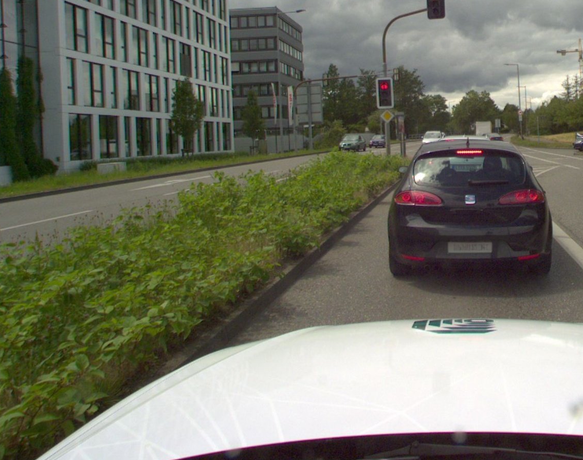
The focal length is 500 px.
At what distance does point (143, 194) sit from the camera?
52.3 feet

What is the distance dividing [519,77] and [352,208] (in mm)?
59408

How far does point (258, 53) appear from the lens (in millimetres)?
74697

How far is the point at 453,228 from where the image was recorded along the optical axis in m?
4.66

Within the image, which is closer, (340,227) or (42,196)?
(340,227)

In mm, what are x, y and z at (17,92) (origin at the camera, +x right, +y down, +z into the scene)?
(-15317, -8347, 34599)

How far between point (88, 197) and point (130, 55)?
29.3 metres

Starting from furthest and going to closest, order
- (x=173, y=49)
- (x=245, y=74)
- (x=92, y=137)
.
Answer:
(x=245, y=74) > (x=173, y=49) > (x=92, y=137)

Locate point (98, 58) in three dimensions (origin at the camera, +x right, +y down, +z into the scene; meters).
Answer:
(-12.66, -11.88, 38.28)

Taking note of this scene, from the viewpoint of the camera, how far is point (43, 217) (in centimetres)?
1227

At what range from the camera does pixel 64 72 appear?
3550cm

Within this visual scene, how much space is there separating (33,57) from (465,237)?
120 ft

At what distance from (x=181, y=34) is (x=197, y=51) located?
2.98 metres

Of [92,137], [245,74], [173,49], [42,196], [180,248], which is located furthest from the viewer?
[245,74]

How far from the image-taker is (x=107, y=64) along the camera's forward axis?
39.2m

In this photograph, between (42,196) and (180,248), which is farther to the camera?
(42,196)

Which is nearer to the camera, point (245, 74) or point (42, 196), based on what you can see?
point (42, 196)

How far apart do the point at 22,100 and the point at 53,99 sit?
1513mm

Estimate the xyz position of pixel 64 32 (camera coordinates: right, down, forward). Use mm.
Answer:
(-13636, -12490, 35282)

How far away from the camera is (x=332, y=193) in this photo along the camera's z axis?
807 centimetres

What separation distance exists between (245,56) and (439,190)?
7506 centimetres

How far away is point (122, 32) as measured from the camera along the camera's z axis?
4092 cm

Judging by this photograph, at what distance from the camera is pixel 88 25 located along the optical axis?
37153 millimetres
